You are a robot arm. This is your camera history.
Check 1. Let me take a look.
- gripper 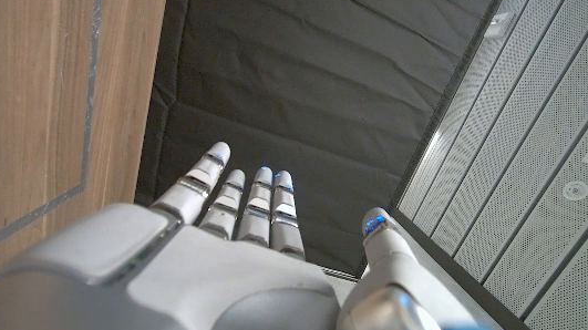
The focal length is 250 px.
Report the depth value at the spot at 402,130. About 0.783 m
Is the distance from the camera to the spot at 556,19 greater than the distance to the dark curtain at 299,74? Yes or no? Yes
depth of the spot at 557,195 About 1.012 m
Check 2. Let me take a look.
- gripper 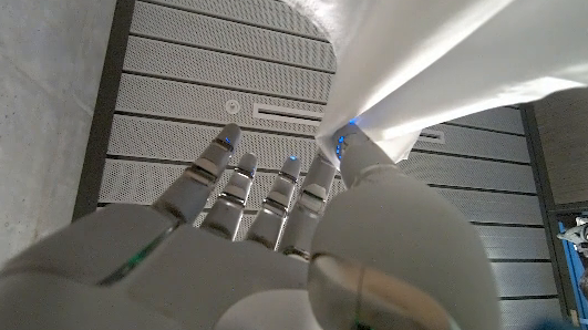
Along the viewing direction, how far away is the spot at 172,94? About 1.213 m
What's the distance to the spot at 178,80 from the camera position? About 1.242 m
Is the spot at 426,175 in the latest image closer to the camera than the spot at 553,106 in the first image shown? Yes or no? No
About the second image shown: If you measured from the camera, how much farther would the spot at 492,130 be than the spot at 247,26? About 0.248 m
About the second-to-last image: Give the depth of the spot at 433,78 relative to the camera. About 0.752 m
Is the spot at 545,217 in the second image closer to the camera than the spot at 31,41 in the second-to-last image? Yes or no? No
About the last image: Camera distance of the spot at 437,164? About 1.504 m
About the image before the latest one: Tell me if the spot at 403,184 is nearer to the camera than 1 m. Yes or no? Yes
